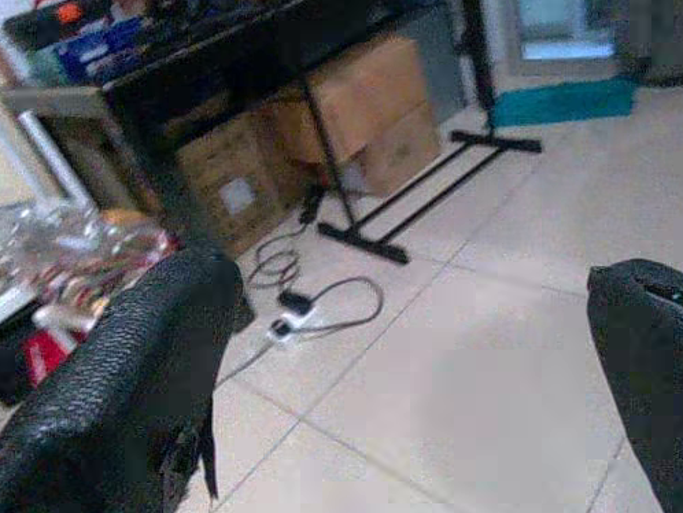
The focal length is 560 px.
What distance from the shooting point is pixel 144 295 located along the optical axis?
0.073 m

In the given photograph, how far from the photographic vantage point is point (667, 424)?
0.077 meters

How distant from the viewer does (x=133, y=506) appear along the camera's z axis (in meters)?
0.065

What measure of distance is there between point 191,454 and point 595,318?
0.227 ft

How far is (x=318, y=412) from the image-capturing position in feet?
3.752

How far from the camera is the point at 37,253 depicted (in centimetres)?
122.2

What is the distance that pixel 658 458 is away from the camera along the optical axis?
3.14 inches

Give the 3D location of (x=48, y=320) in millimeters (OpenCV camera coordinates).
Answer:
(-663, 144, 1308)

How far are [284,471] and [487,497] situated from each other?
378 mm

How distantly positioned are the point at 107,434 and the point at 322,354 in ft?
4.016

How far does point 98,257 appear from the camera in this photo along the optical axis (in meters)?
1.195

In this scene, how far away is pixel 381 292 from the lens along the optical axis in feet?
4.519

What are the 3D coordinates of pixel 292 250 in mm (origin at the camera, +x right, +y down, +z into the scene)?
(-139, -19, 1651)

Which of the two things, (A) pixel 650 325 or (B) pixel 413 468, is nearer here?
(A) pixel 650 325

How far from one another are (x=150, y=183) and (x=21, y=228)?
1.018 feet

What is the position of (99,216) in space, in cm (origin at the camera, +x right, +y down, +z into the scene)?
(-53.2, -9.0, 125.9)

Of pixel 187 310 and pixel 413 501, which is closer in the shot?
pixel 187 310

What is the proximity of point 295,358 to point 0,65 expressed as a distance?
1.100 meters

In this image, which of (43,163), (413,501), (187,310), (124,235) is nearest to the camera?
(187,310)

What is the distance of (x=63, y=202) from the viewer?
58.98 inches

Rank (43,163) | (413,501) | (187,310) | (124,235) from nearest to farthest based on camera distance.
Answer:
(187,310), (413,501), (124,235), (43,163)

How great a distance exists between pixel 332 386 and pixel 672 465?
44.83 inches
